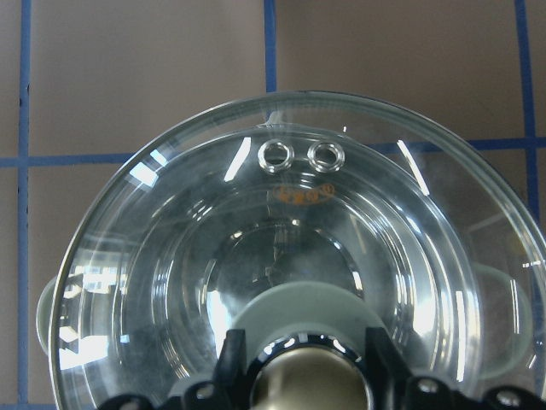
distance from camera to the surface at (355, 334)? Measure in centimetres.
Estimated at 14.8 centimetres.
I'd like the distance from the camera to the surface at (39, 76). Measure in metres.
It's roughly 0.388 metres from the lens.
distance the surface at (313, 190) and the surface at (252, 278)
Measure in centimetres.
About 7.0 centimetres apart.
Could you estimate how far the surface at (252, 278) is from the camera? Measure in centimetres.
Its depth is about 25.8 centimetres.
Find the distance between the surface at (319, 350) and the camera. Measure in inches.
The surface at (319, 350) sits about 5.2 inches away.
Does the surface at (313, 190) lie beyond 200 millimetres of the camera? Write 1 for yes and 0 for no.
1
